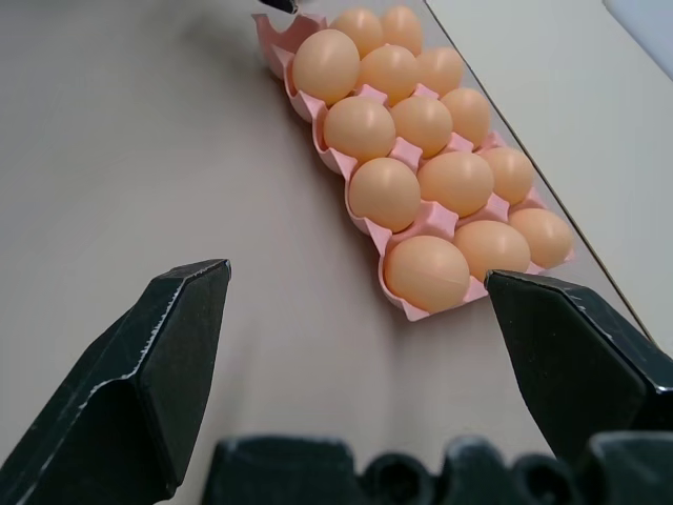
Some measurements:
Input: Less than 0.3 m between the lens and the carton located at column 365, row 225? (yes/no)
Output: yes
